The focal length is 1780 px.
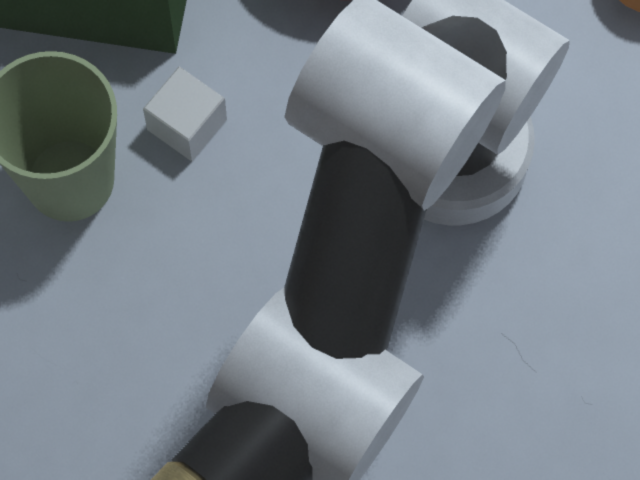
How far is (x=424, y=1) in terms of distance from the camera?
0.931 metres

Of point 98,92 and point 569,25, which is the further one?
point 569,25

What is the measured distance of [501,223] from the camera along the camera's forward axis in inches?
42.34

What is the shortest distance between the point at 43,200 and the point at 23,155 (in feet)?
0.156

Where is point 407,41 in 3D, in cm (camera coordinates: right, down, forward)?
(4.0, -9.0, 81.3)

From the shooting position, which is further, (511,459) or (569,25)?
(569,25)

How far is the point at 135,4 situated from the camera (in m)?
1.051

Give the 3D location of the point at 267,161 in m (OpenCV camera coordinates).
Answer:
(-0.032, -0.048, 1.087)

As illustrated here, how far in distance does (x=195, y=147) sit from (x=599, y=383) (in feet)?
0.911

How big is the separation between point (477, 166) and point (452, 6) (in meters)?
0.136

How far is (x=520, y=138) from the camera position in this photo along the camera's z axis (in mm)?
1056

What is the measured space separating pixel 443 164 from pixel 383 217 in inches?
1.47

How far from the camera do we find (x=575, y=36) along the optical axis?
111.7cm

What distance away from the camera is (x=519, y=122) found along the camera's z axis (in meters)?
0.959

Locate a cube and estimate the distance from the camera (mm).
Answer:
(185, 113), 1058 mm

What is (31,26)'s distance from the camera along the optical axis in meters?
1.104

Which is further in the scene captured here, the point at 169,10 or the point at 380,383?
the point at 169,10

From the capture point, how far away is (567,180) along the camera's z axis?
108.5 centimetres
